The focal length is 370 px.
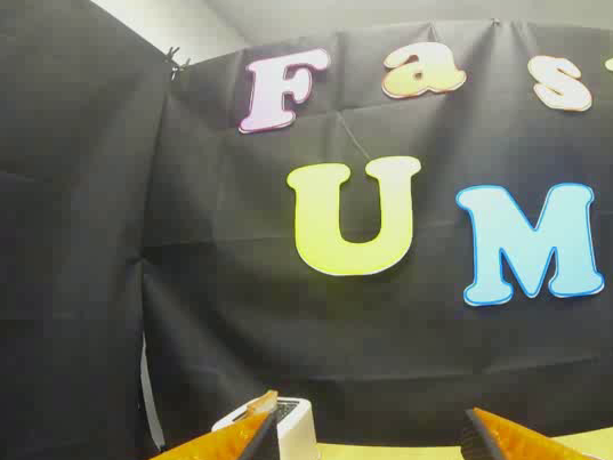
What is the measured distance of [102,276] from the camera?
0.86 metres

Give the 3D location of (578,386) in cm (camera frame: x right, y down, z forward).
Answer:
(59.8, 39.4, 60.4)

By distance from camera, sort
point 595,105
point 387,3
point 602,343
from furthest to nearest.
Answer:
point 387,3 > point 595,105 > point 602,343

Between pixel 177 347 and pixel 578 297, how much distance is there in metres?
0.99

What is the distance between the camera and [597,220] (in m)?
0.70

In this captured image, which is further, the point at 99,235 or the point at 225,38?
the point at 225,38

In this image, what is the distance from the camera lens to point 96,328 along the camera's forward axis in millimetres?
808

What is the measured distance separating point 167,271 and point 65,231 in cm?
31.1

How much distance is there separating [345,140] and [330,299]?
47.0 cm

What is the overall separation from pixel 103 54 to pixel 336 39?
0.77 meters

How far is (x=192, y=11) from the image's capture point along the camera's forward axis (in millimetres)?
1869

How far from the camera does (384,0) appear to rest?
1.92 meters

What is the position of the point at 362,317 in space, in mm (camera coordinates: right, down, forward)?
(120, 221, 793)

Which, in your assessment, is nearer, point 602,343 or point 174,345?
point 602,343

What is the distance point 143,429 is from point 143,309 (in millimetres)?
392

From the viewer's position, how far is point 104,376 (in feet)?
2.57

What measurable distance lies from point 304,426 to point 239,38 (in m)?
2.66

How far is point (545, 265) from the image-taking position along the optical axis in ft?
2.34

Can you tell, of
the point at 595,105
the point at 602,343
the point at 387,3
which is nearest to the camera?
the point at 602,343

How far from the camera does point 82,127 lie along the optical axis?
87.5 centimetres

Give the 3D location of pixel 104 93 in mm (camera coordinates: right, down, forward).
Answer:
(-628, -484, 944)

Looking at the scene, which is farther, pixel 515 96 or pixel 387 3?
pixel 387 3

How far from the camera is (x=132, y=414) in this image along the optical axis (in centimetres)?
81.1
